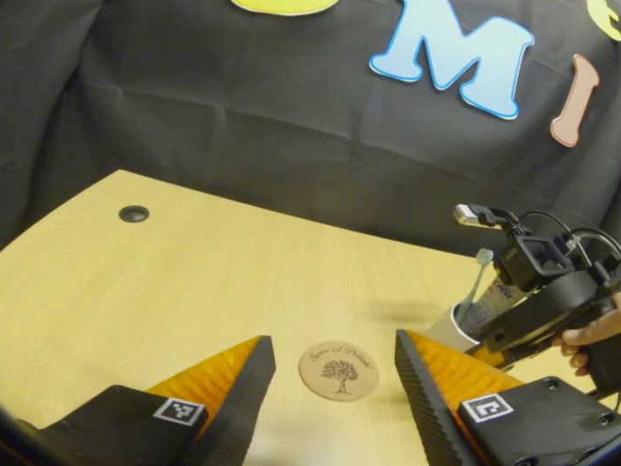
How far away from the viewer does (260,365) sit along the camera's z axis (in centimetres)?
12.7

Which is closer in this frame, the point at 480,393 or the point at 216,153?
the point at 480,393

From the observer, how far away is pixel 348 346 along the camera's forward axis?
0.346 metres

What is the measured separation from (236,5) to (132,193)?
0.571 metres

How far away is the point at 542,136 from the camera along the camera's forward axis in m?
0.577

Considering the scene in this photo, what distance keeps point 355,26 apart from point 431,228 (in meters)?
0.655

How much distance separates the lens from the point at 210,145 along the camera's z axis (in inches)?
26.56

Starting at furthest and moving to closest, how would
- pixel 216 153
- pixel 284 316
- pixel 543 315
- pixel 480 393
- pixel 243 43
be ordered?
1. pixel 216 153
2. pixel 243 43
3. pixel 284 316
4. pixel 543 315
5. pixel 480 393

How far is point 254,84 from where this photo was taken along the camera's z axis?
23.39 inches

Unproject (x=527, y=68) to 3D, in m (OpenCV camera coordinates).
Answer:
(0.593, -0.504, 0.484)

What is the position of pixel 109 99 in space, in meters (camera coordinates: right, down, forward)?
(-0.590, -0.408, 0.579)

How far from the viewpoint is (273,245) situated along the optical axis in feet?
1.744

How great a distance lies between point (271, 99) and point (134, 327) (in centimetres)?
60.8

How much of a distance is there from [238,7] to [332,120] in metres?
0.429

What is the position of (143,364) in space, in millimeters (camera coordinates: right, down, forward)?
(-182, 164, 239)

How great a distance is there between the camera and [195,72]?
56.8 cm

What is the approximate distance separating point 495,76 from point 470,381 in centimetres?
80.5

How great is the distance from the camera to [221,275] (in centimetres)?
42.0

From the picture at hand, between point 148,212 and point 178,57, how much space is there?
0.456m

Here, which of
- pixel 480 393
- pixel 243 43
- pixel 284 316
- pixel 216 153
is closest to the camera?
pixel 480 393

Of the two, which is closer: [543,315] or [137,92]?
[543,315]

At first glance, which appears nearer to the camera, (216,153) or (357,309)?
(357,309)

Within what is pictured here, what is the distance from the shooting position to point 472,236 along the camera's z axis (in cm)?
76.5
